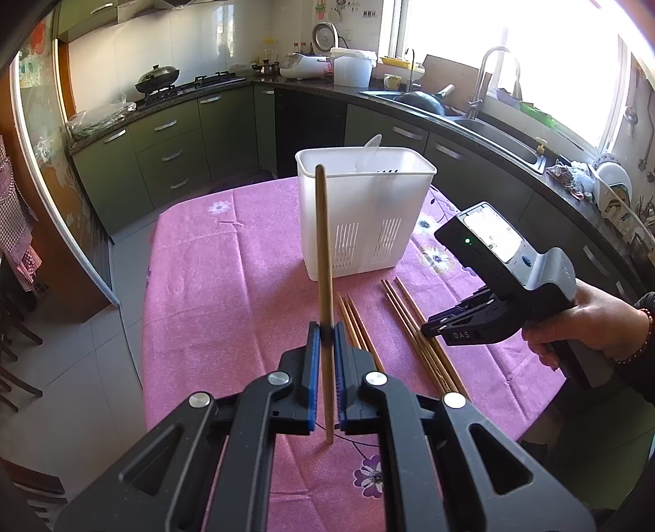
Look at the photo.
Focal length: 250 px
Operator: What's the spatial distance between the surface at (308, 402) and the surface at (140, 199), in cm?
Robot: 182.6 cm
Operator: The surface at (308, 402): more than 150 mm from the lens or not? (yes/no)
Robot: no
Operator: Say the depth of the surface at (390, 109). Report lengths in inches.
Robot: 30.6 in
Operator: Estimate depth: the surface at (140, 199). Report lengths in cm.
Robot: 131.7 cm
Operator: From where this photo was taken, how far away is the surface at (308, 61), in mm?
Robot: 1075 mm
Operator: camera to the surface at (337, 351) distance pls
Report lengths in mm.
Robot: 97 mm
